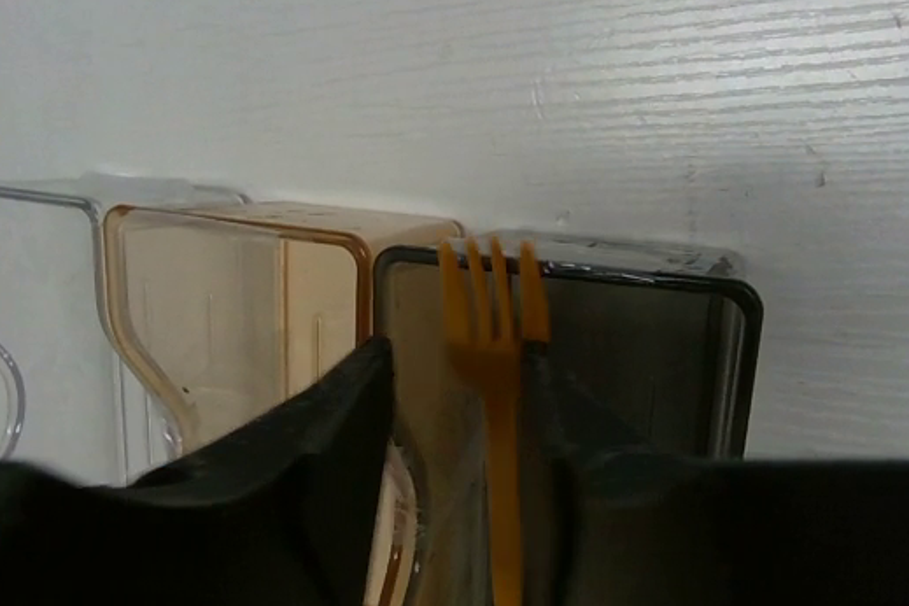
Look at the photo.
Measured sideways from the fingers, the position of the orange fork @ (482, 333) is 0.6 cm to the right.
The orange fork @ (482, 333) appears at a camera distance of 14.4 cm.
